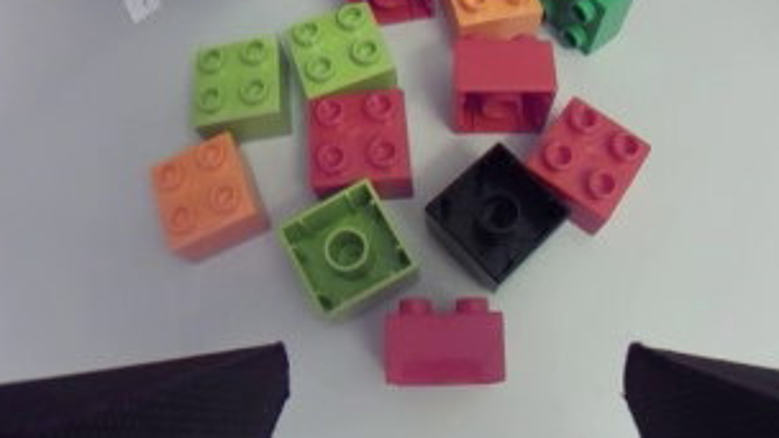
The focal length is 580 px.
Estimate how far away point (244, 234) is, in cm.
18.3
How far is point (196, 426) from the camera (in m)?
0.069
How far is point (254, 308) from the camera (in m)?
0.183
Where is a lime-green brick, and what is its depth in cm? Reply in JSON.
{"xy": [347, 252], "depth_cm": 17.8}
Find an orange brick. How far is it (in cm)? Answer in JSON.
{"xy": [211, 211], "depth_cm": 17.2}
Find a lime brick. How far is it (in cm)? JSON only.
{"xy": [342, 60], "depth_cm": 19.0}
